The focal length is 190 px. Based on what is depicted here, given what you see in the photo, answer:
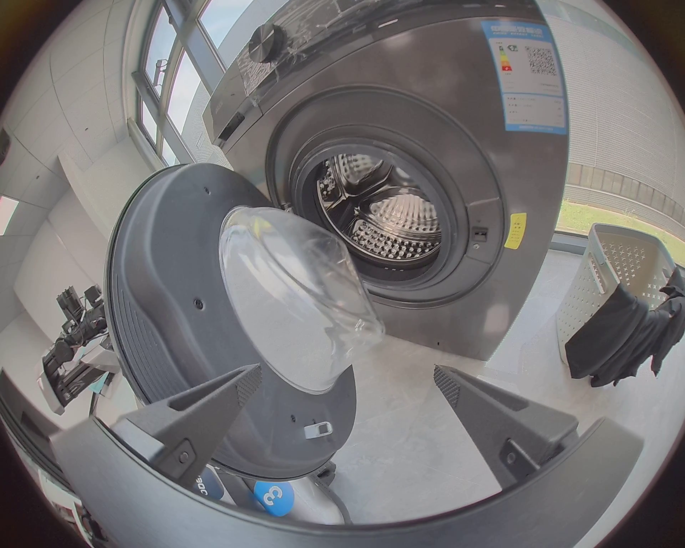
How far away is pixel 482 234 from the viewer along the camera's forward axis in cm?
21.5

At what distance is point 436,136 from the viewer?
0.522ft

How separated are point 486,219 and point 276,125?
33.5 cm

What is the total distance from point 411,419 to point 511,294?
444mm

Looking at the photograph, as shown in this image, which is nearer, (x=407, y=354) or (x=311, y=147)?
(x=311, y=147)

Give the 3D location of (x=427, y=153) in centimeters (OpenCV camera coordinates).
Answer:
(9.8, -14.0, 18.1)

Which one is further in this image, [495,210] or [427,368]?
[427,368]

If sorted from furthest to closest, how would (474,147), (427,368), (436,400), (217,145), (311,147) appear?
(427,368) > (436,400) > (217,145) > (311,147) > (474,147)

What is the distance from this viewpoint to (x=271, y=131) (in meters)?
0.248

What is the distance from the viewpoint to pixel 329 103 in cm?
17.9

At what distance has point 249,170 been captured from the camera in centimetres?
35.2

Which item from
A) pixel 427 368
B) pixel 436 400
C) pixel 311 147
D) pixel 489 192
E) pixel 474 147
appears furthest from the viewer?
pixel 427 368

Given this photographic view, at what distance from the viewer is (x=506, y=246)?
198 millimetres

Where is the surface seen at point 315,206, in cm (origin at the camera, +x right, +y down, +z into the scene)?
(-6.4, -15.7, 41.8)

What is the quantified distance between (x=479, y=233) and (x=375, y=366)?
1.783 feet

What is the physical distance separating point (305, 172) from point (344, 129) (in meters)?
0.114

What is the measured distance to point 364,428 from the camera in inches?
18.31

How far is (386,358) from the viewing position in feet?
1.976

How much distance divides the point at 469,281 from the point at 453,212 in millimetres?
136

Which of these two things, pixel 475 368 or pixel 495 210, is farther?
pixel 475 368

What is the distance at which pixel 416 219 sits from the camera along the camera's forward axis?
0.553 meters

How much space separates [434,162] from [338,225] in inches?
16.14

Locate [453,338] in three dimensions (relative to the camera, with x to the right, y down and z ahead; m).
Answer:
(0.295, 0.171, 0.434)
